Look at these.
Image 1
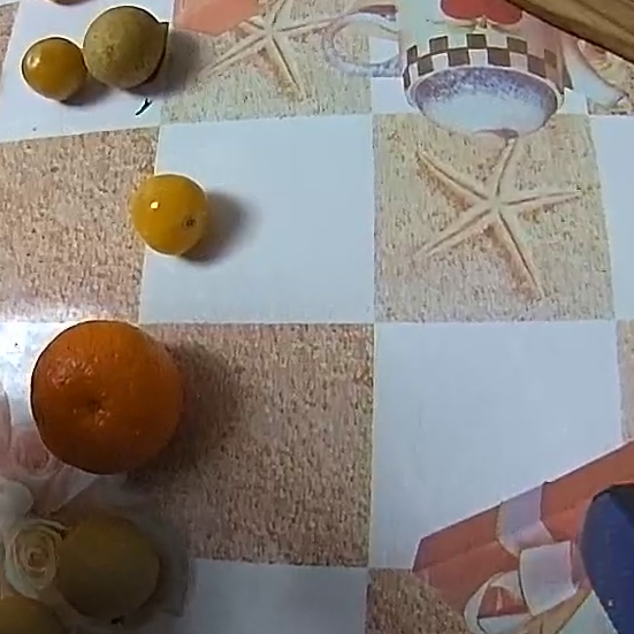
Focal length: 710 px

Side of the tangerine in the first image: left.
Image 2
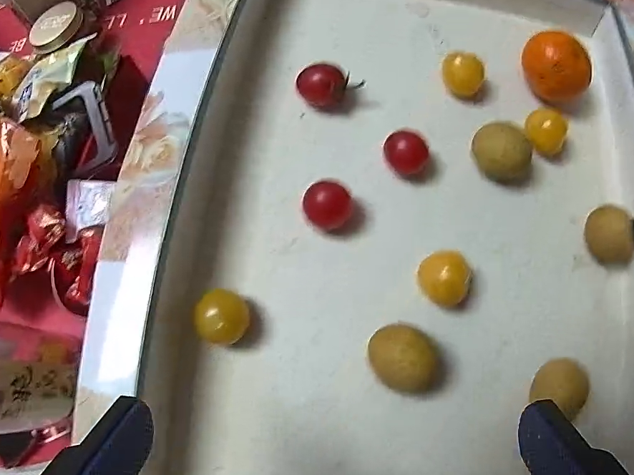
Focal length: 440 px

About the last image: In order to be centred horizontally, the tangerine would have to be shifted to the left.
